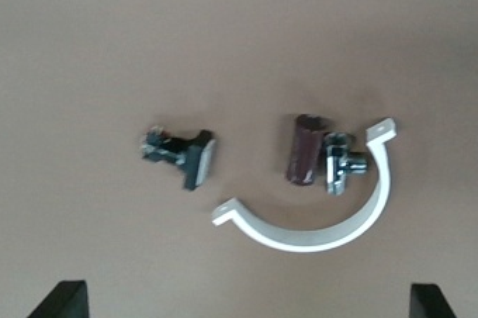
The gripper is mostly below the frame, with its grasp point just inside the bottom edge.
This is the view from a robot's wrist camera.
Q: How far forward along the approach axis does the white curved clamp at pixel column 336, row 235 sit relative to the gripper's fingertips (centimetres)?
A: 37 centimetres.
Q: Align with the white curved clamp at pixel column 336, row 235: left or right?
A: Right.
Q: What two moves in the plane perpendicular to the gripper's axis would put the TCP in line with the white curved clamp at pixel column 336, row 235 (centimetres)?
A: Right by 6 centimetres; down by 10 centimetres.
